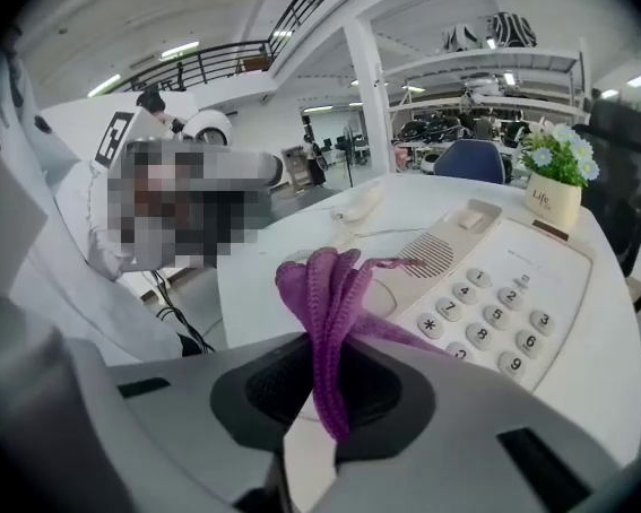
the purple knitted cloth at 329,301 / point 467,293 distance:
10.4 cm
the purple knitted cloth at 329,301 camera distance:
9.9 cm
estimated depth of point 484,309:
9.0 cm
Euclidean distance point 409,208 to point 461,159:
90.0 cm
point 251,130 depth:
370.6 cm
